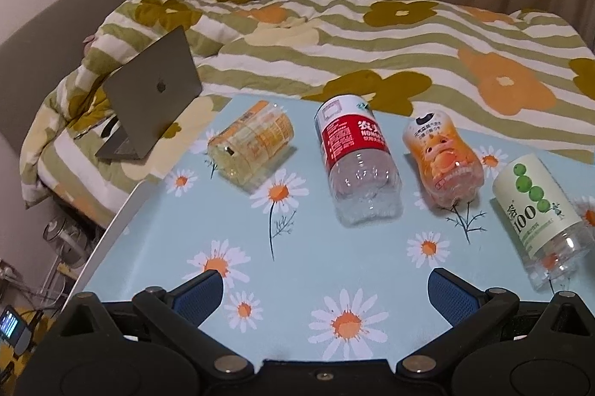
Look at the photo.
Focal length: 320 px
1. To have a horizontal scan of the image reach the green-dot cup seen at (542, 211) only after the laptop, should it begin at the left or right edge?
left
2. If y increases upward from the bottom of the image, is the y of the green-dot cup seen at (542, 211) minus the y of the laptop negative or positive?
negative
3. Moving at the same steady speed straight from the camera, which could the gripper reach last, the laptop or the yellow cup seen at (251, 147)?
the laptop
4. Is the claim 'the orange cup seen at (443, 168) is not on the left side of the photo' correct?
yes
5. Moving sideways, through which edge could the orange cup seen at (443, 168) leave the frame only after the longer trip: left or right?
left
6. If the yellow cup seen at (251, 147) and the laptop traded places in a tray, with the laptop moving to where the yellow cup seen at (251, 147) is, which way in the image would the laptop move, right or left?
right
